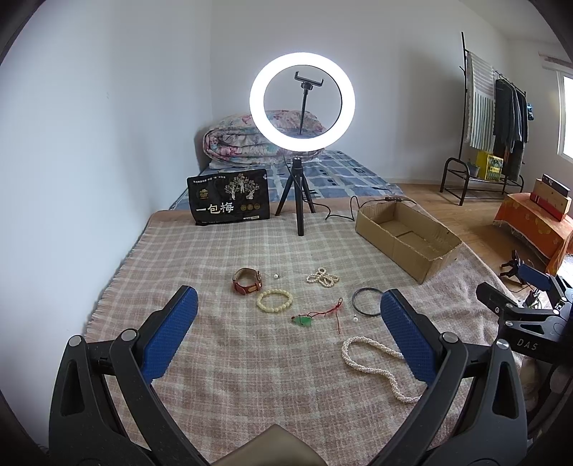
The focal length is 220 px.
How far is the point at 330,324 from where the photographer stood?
13.10 inches

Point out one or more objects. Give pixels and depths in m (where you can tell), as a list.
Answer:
- plaid blanket (251, 376): 0.255 m
- black snack bag (229, 201): 0.617 m
- red cord (338, 305)
- tripod (303, 96)

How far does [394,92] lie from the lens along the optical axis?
1.511 meters

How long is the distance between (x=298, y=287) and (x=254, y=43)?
5.777 ft

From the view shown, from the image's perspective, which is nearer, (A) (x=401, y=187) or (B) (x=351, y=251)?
(B) (x=351, y=251)

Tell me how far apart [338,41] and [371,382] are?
202.2cm

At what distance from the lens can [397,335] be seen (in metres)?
0.083

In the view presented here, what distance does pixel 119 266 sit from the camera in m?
0.448

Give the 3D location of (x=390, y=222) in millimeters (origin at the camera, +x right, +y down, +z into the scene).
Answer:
(310, -12, 613)

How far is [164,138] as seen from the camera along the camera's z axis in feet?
2.418

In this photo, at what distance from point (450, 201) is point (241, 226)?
1.880 metres

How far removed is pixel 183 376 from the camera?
0.241 m

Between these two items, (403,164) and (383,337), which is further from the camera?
(403,164)

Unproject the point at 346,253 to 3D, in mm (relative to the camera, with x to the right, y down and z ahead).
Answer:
(137, 64, 497)

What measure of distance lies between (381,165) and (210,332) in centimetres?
197.9

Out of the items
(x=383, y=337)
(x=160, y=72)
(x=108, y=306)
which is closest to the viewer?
(x=383, y=337)

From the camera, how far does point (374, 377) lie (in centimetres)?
24.2

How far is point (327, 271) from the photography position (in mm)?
450
